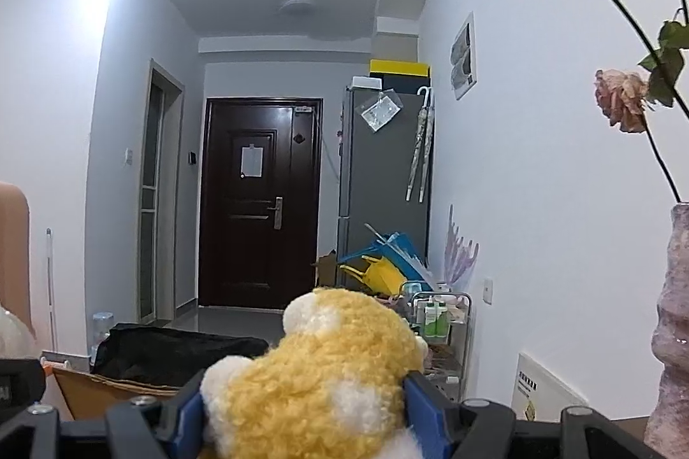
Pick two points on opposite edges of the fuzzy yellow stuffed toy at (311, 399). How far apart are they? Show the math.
Physical size ≈ 5.2 cm
Opposite edges: (202, 392), (402, 406)
Size in pixels = √((402 - 202)² + (406 - 392)²) = 200 px
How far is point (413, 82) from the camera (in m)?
2.853
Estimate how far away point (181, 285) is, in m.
4.318
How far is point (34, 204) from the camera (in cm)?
246.0
